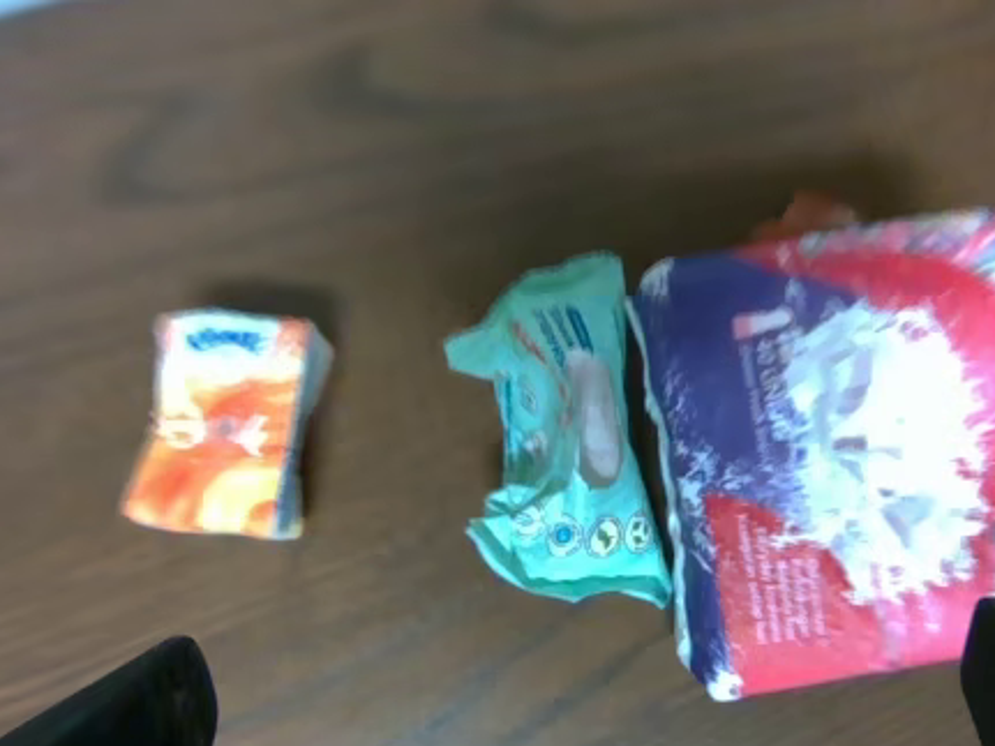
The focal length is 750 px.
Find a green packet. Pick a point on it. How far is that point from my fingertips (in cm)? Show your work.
Where the fingertips would meet: pixel (563, 688), depth ≈ 9.5 cm
Green packet: pixel (564, 539), depth ≈ 23.9 cm
Forward = object depth - fingertip depth = 23.9 - 9.5 = 14.4 cm
Right of the fingertips ≈ 0.0 cm
Down from the fingertips ≈ 0.5 cm
Straight-line distance = √(forward² + right² + down²) = √(14.4² + 0.0² + 0.5²) = 14.4 cm
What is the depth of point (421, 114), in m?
0.31
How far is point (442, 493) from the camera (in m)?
0.28
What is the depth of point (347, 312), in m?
0.29
